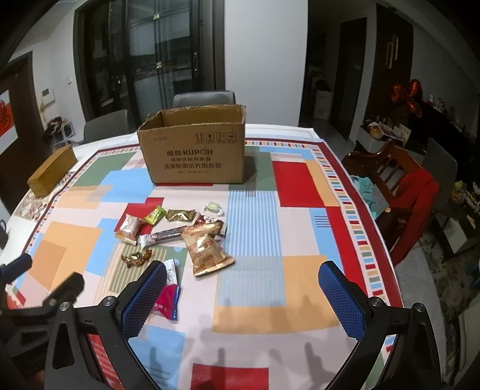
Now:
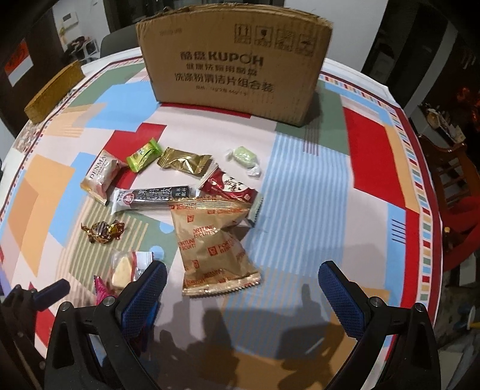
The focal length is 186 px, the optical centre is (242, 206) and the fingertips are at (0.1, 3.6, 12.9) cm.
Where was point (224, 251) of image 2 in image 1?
[211, 244]
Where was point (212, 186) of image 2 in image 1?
[199, 222]
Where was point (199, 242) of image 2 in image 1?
[199, 242]
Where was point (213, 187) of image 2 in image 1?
[200, 222]
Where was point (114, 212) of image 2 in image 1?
[143, 247]
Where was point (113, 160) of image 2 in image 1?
[137, 218]
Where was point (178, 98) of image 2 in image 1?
[167, 180]
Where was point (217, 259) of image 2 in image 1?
[208, 249]
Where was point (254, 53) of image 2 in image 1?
[207, 148]
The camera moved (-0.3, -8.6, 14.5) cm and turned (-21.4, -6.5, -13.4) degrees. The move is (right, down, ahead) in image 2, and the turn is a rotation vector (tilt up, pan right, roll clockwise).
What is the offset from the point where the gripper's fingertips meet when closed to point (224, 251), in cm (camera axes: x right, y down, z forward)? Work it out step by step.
Match in image 1: (211, 244)
Lens distortion: small
With the camera's turn undone = (211, 244) rotated by (21.4, 6.5, 13.4) degrees = (233, 169)
Disparity in y = 169 - 251 = -82 px
Pixels from centre = 169 - 206 = -37 px
Depth = (focal length × move down - pixels from centre × move ahead) / disparity = (186 × (-8.6) - (-37) × 14.5) / (-82) = (-1599.6 - (-536.5)) / (-82) = -1063.1 / (-82) = 13.0 cm
Right of the camera = (x - centre x) × depth / focal length = (224 - 242) × 13.0 / 186 = -1.3 cm
Down from the camera = (y - centre y) × depth / focal length = (251 - 206) × 13.0 / 186 = 3.1 cm
From the fingertips = (right, down, depth) - fingertips = (-1.3, 3.1, 13.0) - (0.1, 3.6, 12.9) = (-1.4, -0.5, 0.1) cm
Would closing now pinch that exact spot? yes
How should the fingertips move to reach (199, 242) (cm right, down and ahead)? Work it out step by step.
Match in image 1: (199, 242)
Lens distortion: small
With the camera's turn undone = (199, 242) rotated by (21.4, 6.5, 13.4) degrees = (222, 164)
Disparity in y = 164 - 242 = -78 px
Pixels from centre = 164 - 206 = -42 px
Depth = (focal length × move down - pixels from centre × move ahead) / disparity = (186 × (-8.6) - (-42) × 14.5) / (-78) = (-1599.6 - (-609)) / (-78) = -990.6 / (-78) = 12.7 cm
Right of the camera = (x - centre x) × depth / focal length = (199 - 242) × 12.7 / 186 = -2.9 cm
Down from the camera = (y - centre y) × depth / focal length = (242 - 206) × 12.7 / 186 = 2.5 cm
From the fingertips = (right, down, depth) - fingertips = (-2.9, 2.5, 12.7) - (0.1, 3.6, 12.9) = (-3.0, -1.1, -0.2) cm
Would closing now pinch that exact spot? maybe
